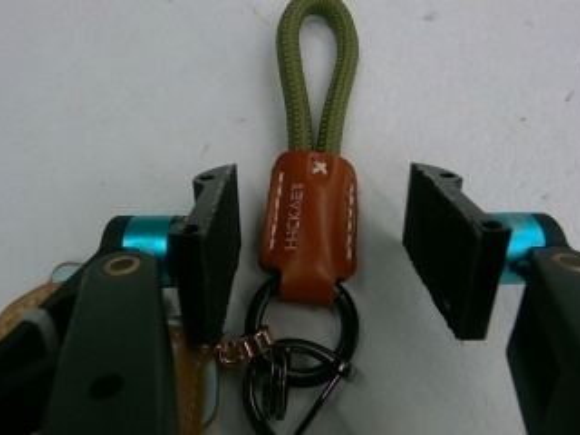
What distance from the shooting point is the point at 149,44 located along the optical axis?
131mm

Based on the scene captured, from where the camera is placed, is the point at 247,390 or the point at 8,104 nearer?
the point at 247,390

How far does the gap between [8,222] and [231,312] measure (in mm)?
68

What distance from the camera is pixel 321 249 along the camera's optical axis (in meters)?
0.096

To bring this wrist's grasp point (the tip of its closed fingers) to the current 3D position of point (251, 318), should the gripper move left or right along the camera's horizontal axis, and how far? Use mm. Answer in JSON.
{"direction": "left", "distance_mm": 19}

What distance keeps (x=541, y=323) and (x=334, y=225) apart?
0.049 meters

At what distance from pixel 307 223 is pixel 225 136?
0.130 ft

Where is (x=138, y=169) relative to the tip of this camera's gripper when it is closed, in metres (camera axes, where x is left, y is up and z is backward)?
(0.053, 0.020, -0.002)

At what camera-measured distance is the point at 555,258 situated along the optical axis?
0.225ft

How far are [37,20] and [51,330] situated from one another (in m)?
0.122

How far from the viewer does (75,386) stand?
4.6 cm

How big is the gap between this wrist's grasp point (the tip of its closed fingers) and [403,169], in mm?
31

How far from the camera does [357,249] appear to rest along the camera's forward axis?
10.7 cm

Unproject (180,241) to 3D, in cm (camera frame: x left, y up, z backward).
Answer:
(1.9, -0.4, -7.0)

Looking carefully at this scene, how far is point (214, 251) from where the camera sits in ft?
0.249

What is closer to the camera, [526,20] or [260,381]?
[260,381]

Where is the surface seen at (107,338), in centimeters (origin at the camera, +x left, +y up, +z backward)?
(2.4, -1.6, -5.2)

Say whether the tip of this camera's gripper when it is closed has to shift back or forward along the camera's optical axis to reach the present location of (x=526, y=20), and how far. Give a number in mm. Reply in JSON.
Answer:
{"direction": "forward", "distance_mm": 24}

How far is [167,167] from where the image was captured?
0.114 meters

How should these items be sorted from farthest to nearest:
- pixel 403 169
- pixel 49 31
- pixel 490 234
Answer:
pixel 49 31 > pixel 403 169 > pixel 490 234

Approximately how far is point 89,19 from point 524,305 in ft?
0.505

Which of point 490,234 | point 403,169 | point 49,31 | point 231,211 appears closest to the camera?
point 490,234

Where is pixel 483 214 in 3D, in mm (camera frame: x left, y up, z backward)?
(-36, 0, -73)

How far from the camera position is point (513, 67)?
0.128 meters

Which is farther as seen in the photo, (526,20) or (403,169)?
(526,20)

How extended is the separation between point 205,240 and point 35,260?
0.064 m

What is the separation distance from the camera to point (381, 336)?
3.87 inches
